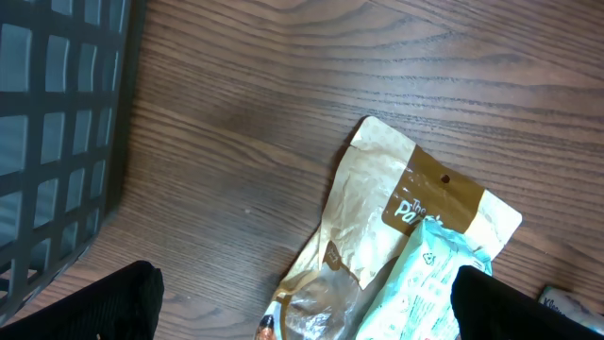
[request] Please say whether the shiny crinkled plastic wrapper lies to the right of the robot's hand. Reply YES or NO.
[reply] YES
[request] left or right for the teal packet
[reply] right
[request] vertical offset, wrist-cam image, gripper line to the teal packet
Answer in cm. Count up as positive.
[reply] -11.2
